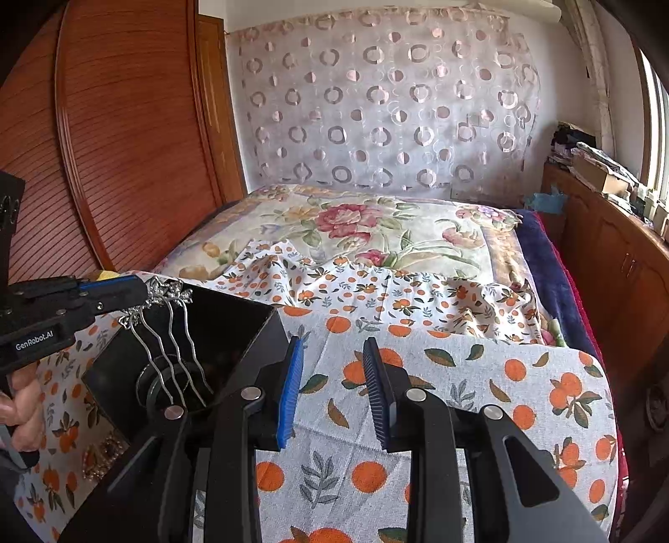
The camera is separated from the surface at x=346, y=213 by 1.068 m.
The depth of the surface at x=405, y=330 is 0.209 m.
The distance between the lens and the surface at x=464, y=327 is 0.485 m.
Along the optical axis, the surface at x=335, y=335 is offset behind the surface at x=393, y=397 by 0.136 m.
Going straight from the surface at x=335, y=335 to the surface at x=393, y=397 covers 0.137 m.
Depth-wise, the surface at x=223, y=204 exceeds the surface at x=353, y=390 by 1.097 m.
